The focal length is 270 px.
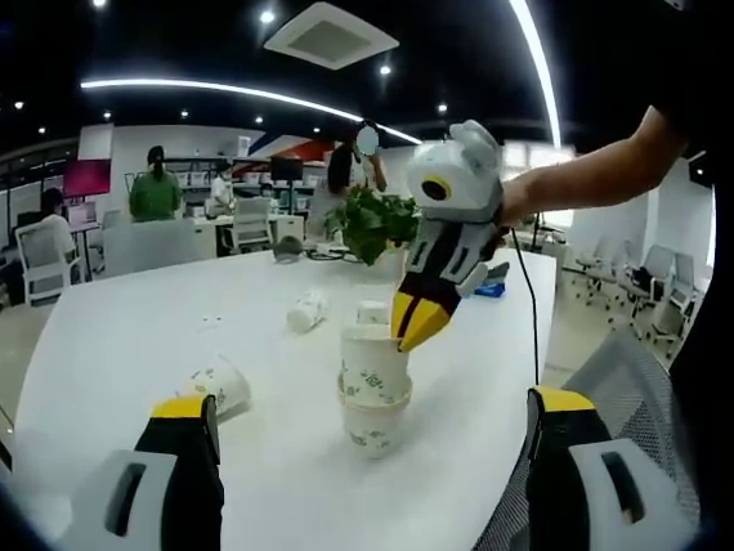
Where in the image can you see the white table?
(120,334)

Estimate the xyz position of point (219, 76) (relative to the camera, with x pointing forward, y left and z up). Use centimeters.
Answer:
(262.6, 208.8, 276.6)

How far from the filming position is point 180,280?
29.95 inches

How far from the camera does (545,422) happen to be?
0.215 feet

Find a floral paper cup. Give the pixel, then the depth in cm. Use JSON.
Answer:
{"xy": [372, 363], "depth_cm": 21.5}

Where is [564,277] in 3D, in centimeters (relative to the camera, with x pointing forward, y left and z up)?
(418.8, -375.5, -6.0)

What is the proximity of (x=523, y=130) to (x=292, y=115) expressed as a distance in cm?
487.1

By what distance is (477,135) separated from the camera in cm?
18.6

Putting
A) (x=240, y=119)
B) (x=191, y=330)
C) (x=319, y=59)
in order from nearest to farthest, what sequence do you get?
(x=191, y=330) < (x=319, y=59) < (x=240, y=119)

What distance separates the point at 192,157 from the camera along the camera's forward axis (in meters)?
4.048

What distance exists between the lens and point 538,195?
24.4 centimetres

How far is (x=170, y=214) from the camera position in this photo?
1.899m

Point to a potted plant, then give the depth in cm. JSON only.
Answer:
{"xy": [372, 220], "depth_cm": 81.6}

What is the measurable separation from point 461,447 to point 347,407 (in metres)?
0.157

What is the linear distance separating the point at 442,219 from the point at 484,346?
1.164ft

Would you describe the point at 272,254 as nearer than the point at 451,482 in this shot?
No

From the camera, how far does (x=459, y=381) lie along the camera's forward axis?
39.1 centimetres

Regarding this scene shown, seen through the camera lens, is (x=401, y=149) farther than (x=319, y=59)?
Yes

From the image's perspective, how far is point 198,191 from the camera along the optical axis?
439.5 cm

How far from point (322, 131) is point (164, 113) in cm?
367.3
